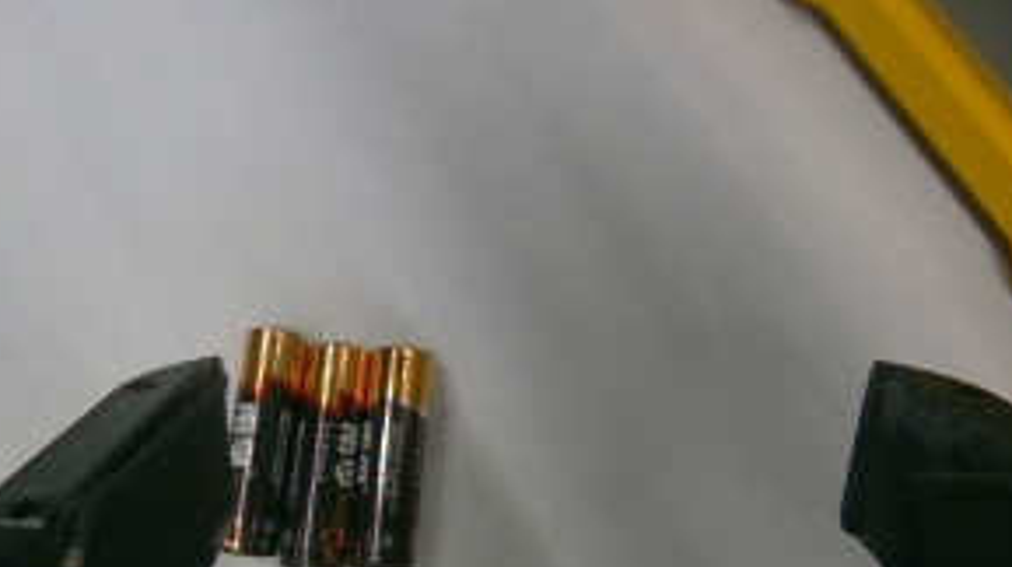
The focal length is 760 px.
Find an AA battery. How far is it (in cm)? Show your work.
Location: (323, 439)
Opposite edges: (297, 454), (356, 460)
Size in the image = √((356 - 297)² + (460 - 454)²) = 59 px
Actual size ≈ 1.3 cm
Distance from the camera = focal length · actual size / size in the image = 760 · 1.3 / 59 = 16.7 cm
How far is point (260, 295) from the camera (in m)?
0.18
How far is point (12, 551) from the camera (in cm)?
6.1
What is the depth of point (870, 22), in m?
0.19
